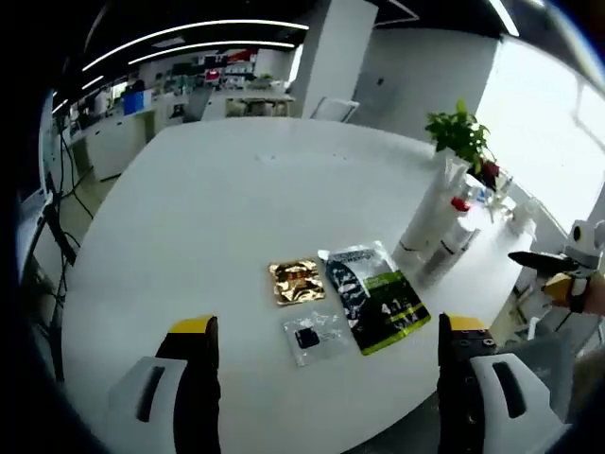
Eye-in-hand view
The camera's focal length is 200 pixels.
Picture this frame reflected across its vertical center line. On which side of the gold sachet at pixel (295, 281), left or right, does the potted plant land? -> Left
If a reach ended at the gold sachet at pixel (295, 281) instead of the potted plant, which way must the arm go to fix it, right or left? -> Right
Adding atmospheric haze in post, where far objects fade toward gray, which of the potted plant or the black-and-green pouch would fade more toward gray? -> The potted plant
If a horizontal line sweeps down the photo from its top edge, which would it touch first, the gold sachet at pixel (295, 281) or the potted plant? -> The potted plant
